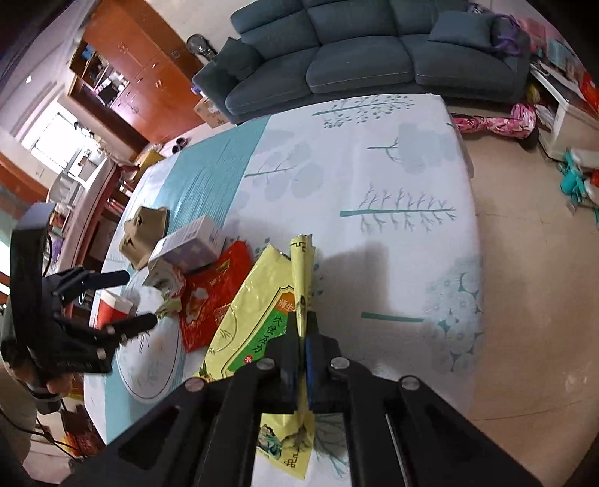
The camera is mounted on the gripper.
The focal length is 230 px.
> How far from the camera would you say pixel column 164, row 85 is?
154cm
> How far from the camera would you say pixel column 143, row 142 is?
296cm
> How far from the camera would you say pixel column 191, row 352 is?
19cm
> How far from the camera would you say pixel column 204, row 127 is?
201cm
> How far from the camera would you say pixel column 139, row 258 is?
28cm
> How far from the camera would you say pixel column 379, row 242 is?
16cm
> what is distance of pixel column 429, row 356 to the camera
12cm
